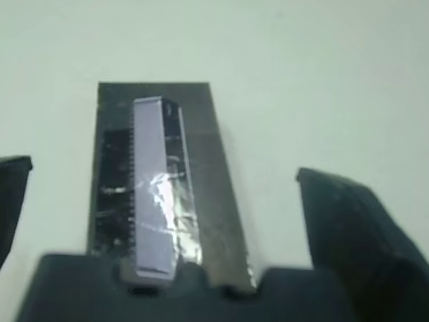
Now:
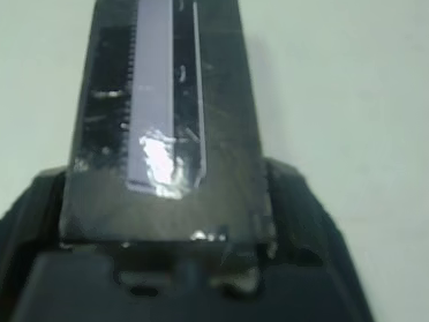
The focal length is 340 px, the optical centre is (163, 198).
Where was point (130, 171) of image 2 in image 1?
[139, 259]
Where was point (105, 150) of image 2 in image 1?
[116, 242]
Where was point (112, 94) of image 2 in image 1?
[118, 190]
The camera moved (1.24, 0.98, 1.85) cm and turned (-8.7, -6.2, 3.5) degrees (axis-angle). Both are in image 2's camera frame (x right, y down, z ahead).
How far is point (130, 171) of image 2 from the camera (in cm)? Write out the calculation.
Match in image 1: (139, 259)
Lens distortion: small
Without the rotation = (139, 259) rotated by (8.7, 6.2, -3.5) degrees = (178, 207)
Parallax in x = 178 − 130 = 48 px
Pixels from centre = 178 − 163 = 15 px
Depth = (focal length × move right − pixels from centre × move ahead) / parallax = (340 × 1.24 − 15 × 1.85) / 48 = (421.6 − 27.75) / 48 = 393.85 / 48 = 8.2 cm
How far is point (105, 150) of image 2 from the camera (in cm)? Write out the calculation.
Match in image 1: (116, 242)
Lens distortion: small
Without the rotation = (116, 242) rotated by (8.7, 6.2, -3.5) degrees = (155, 192)
Parallax in x = 155 − 105 = 50 px
Pixels from centre = 155 − 163 = -8 px
Depth = (focal length × move right − pixels from centre × move ahead) / parallax = (340 × 1.24 − (-8) × 1.85) / 50 = (421.6 − (-14.8)) / 50 = 436.4 / 50 = 8.7 cm
